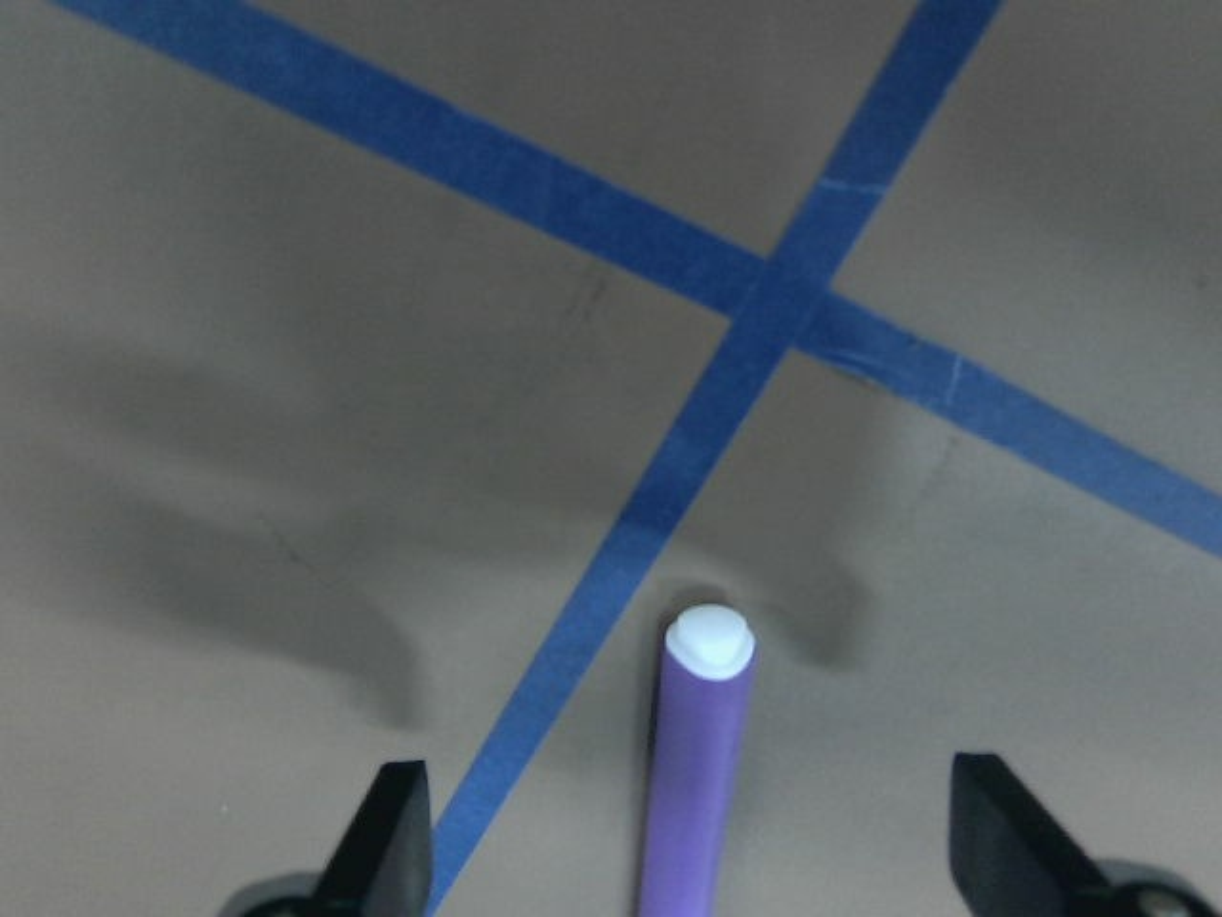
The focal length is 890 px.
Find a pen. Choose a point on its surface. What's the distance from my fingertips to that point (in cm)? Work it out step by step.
Where the fingertips would meet: pixel (684, 779), depth ≈ 16.0 cm
Pen: pixel (692, 763), depth ≈ 16.1 cm
Forward = object depth - fingertip depth = 16.1 - 16.0 = 0.1 cm
Right of the fingertips ≈ 0.1 cm
Down from the fingertips ≈ -0.3 cm
Distance = √(forward² + right² + down²) = √(0.1² + 0.1² + (-0.3)²) = 0.3 cm
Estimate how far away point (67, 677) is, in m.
0.151
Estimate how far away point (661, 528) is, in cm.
14.8
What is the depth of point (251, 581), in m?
0.146
